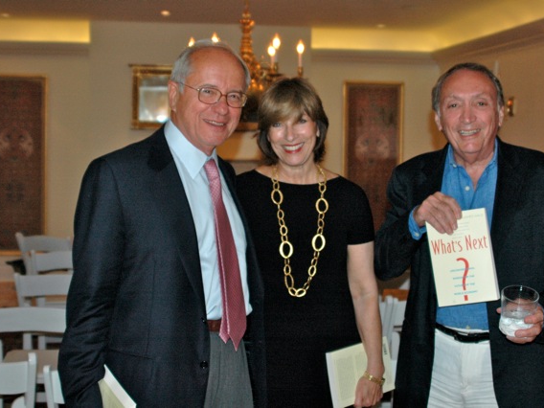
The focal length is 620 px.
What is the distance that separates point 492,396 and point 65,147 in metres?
7.84

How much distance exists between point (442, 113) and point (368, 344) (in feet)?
2.72

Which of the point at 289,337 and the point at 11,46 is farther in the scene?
the point at 11,46

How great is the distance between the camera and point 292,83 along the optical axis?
7.07ft

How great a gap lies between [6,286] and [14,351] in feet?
16.9

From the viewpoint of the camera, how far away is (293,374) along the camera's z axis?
211 cm

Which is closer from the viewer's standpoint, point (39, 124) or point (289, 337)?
point (289, 337)

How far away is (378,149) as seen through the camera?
363 inches

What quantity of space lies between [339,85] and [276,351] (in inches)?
292

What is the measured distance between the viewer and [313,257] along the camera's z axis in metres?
2.12

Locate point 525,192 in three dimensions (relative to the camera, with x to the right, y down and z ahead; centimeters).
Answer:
(79, -4, 193)

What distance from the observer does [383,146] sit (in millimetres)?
9214

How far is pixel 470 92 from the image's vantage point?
2.00 meters

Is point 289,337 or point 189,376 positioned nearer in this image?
point 189,376

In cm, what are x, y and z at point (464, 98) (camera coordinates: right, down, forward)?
(62, -34, 200)

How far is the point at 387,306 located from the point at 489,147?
1.46 meters

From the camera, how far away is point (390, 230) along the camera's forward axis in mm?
2102

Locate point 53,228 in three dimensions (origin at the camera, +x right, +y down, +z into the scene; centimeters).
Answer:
(-310, 35, 882)

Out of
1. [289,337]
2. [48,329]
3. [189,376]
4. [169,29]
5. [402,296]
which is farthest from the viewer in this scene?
[169,29]

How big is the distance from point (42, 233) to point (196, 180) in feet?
24.8

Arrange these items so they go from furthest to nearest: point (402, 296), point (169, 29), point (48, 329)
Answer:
1. point (169, 29)
2. point (402, 296)
3. point (48, 329)

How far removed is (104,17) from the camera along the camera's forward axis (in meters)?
7.99

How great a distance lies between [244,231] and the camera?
79.5 inches
